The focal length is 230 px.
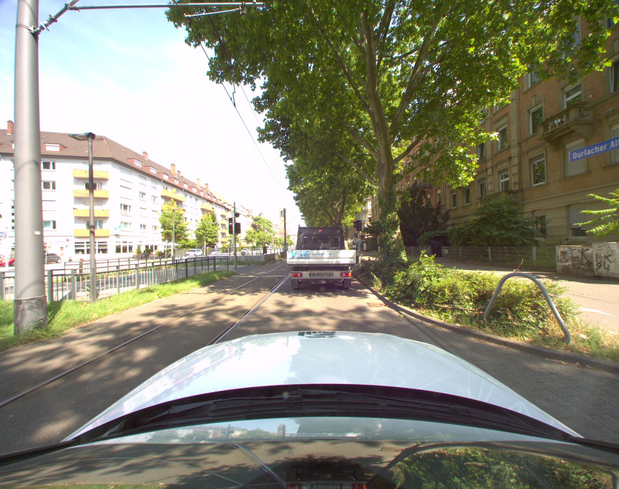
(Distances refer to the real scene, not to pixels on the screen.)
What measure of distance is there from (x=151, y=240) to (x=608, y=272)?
177 ft

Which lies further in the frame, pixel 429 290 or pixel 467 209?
pixel 467 209

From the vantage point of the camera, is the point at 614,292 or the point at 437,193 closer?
the point at 614,292

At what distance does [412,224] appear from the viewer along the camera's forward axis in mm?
23265

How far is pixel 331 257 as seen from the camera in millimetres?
6933

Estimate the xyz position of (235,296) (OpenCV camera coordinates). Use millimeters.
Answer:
(-2418, 1610, 7117)

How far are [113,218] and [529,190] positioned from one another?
50.0m

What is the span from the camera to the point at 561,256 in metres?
8.45

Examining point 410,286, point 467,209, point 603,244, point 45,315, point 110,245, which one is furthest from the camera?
point 110,245

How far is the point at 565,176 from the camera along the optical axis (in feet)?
46.7

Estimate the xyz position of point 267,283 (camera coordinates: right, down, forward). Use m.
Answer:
(-1.87, 1.62, 9.39)

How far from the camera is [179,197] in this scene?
51511mm

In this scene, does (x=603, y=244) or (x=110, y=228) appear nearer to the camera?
(x=603, y=244)

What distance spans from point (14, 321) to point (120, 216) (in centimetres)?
4123

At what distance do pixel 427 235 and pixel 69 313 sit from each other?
72.2ft

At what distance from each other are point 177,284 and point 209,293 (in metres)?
2.09

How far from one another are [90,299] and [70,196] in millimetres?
41102

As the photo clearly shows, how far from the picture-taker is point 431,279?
202 inches

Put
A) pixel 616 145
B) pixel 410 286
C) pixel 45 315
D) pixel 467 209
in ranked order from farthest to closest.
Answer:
pixel 467 209 > pixel 410 286 > pixel 45 315 > pixel 616 145

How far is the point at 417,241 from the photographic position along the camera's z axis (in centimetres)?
2187

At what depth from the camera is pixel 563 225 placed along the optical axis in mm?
14350

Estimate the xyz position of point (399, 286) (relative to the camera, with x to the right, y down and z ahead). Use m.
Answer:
(2.17, 1.10, 5.87)

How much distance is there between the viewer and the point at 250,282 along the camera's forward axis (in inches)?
383
